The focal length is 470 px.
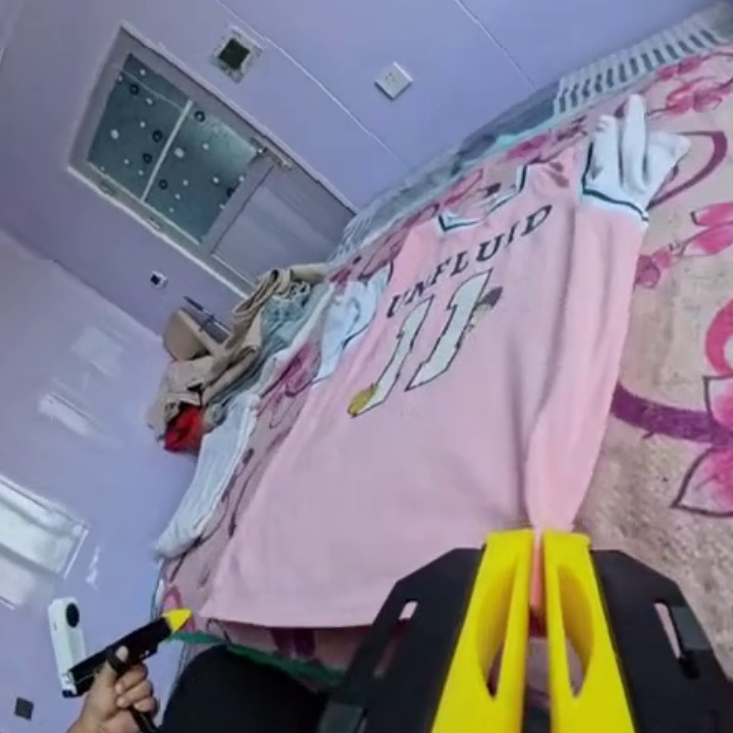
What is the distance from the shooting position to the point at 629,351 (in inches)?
12.79

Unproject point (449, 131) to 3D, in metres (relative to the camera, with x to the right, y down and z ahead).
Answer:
(0.253, -0.936, 1.807)

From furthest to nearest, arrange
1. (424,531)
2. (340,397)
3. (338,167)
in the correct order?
(338,167) > (340,397) > (424,531)

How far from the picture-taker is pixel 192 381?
9.548 ft

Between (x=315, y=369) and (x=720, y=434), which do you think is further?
(x=315, y=369)

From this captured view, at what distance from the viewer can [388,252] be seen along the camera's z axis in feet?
4.066

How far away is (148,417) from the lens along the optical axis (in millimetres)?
3178

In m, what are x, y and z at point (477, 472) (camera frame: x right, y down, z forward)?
(0.088, 0.084, 0.366)

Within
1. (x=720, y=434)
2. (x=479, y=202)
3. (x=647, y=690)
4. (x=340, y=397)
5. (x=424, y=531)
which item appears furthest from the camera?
(x=479, y=202)

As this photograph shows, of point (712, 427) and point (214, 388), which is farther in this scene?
point (214, 388)

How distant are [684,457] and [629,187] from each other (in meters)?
0.418

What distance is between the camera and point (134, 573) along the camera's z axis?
2676 millimetres

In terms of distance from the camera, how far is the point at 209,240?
8.910 feet

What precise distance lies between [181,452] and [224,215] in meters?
1.472

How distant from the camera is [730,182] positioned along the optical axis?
39.0 centimetres

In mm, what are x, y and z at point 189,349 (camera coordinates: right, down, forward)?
(-1178, -166, 3197)

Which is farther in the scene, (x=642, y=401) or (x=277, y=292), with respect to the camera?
(x=277, y=292)

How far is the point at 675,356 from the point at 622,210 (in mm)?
255

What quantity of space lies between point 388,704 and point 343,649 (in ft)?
1.361

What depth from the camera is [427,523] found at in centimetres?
37.8

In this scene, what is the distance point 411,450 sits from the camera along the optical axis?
0.478 metres

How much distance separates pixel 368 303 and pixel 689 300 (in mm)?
729

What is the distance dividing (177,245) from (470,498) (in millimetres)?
2807
